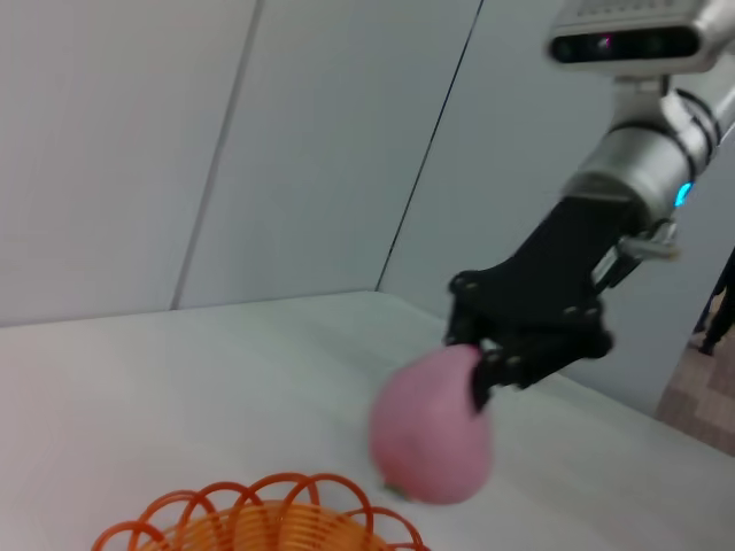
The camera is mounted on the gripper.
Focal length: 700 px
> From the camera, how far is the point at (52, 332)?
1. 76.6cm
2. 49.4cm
2
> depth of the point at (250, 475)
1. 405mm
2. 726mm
1
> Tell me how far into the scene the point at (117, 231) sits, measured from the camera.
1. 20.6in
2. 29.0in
1
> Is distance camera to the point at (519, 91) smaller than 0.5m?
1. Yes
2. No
2
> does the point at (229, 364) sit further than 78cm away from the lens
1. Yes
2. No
2
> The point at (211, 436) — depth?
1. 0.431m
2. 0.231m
1
